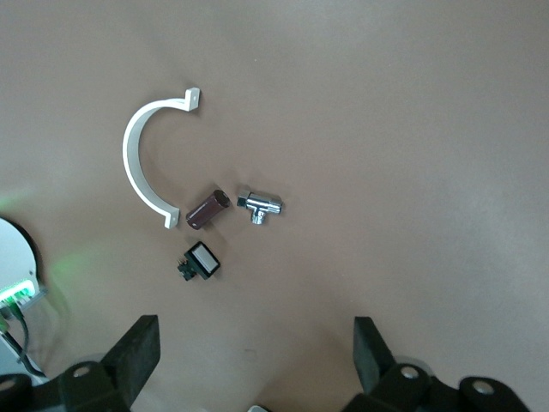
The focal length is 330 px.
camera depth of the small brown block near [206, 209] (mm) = 454
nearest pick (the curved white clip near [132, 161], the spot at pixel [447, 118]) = spot at pixel [447, 118]
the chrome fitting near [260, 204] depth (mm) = 438
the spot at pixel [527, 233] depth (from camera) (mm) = 384
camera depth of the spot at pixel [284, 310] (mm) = 506
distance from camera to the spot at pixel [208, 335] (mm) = 563
